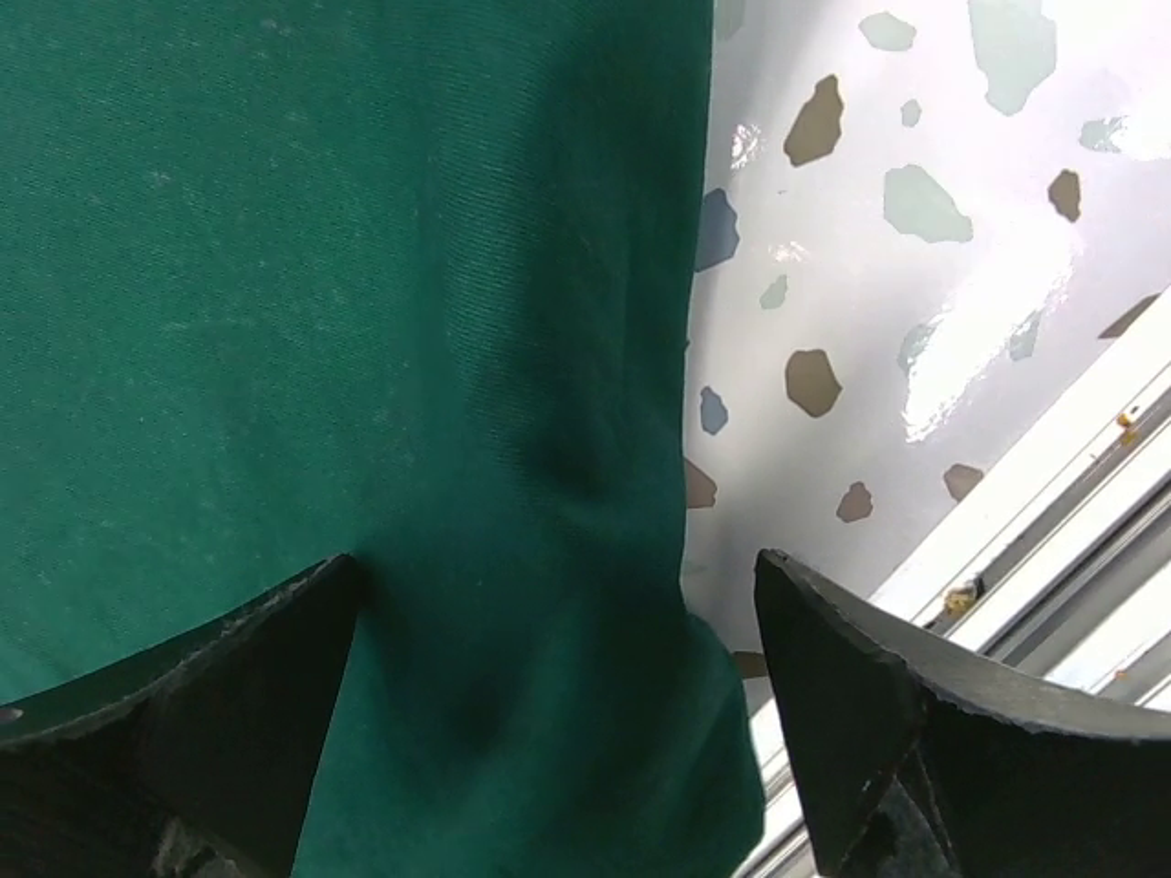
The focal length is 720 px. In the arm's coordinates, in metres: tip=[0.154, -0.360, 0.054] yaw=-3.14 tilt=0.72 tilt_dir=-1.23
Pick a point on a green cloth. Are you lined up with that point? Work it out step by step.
Green cloth: pixel (348, 260)
Spot straight below the gripper: (557, 562)
Gap right in the picture ≈ -0.040 m
Gap up in the picture ≈ 0.061 m
Picture right, in the arm's axes = (cos(yaw), sin(yaw)) = (cos(-3.14), sin(-3.14)) = (-1.000, -0.002)
Picture up, in the arm's axes = (-sin(yaw), cos(yaw)) = (0.002, -1.000)
Move = gap right × picture right + gap up × picture up = -0.040 × (-1.000, -0.002) + 0.061 × (0.002, -1.000) = (0.040, -0.061) m
Goal = tip + move = (0.154, -0.360) + (0.040, -0.061) = (0.194, -0.421) m
Distance to move = √(0.040² + (-0.061)²) = 0.073 m
Lined up (within 0.02 m)? 0.073 ≥ 0.02, so no
